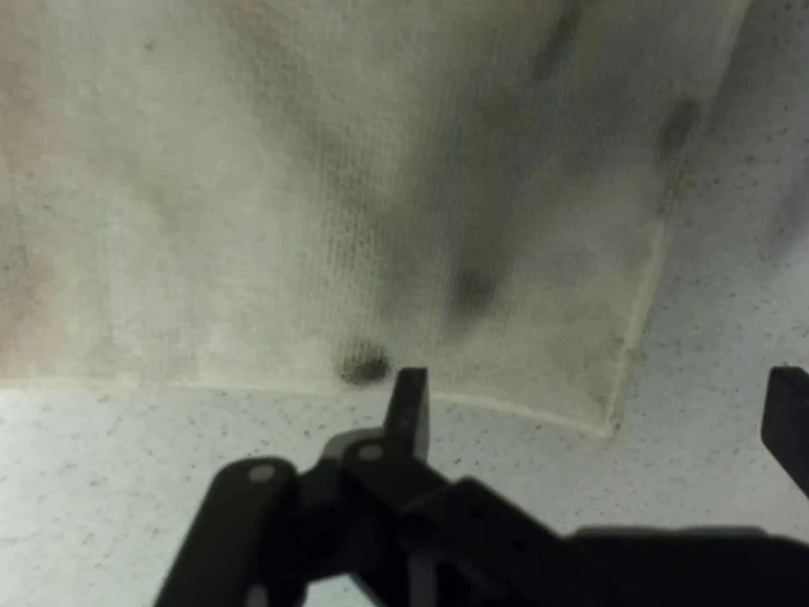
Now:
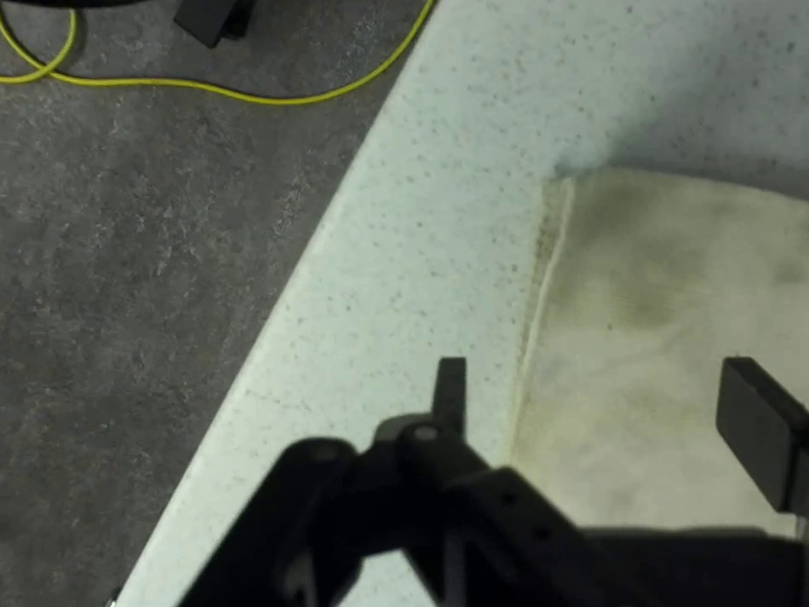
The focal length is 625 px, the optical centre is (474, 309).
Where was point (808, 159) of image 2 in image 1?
out of view
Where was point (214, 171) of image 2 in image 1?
out of view
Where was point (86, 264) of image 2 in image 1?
out of view
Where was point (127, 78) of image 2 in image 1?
out of view
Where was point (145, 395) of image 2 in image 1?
out of view
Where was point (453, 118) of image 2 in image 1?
out of view
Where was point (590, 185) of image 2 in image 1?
out of view
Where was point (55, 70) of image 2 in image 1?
out of view
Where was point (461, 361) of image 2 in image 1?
on the gripper
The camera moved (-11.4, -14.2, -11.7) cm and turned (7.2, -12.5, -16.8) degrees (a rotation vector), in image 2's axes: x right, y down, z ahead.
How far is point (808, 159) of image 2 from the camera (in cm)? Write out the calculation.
Match in image 1: out of view, so can't triangulate
Depth by eye ≈ 20.2 cm
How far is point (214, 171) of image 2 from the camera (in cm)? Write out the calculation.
Match in image 1: out of view, so can't triangulate
Depth by eye ≈ 117.8 cm
